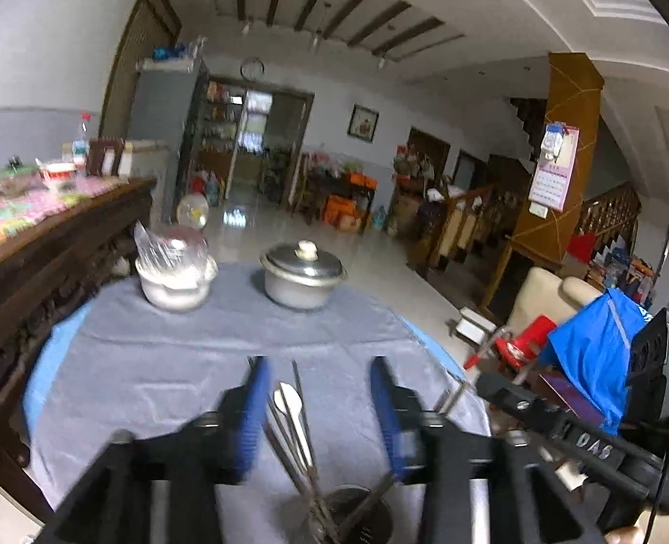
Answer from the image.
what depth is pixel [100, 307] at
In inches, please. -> Approx. 18.6in
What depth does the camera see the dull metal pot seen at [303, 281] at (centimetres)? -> Approx. 66.4cm
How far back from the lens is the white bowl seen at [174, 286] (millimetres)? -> Approx. 513mm
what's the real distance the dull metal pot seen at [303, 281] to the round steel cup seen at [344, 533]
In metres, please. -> Approx. 0.522m
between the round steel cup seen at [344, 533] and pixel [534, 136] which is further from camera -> Pixel [534, 136]
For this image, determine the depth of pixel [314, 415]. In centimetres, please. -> Approx. 42.3cm
